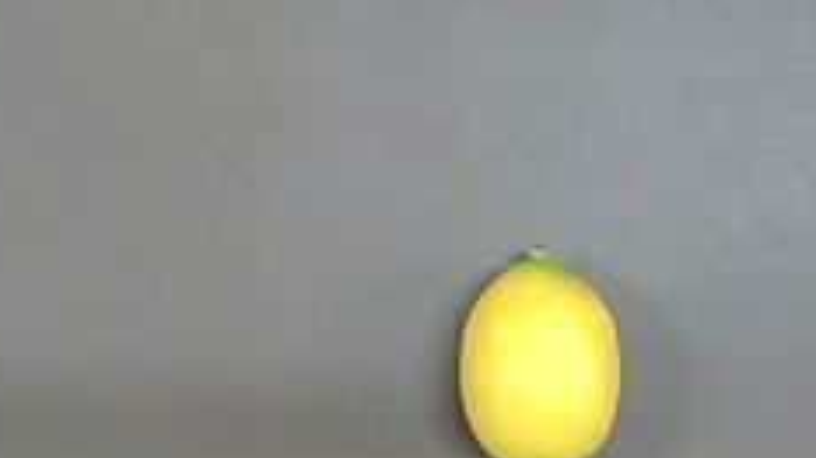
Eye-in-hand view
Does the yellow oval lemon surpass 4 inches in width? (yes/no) No
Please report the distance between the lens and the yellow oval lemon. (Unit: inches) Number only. 20.3
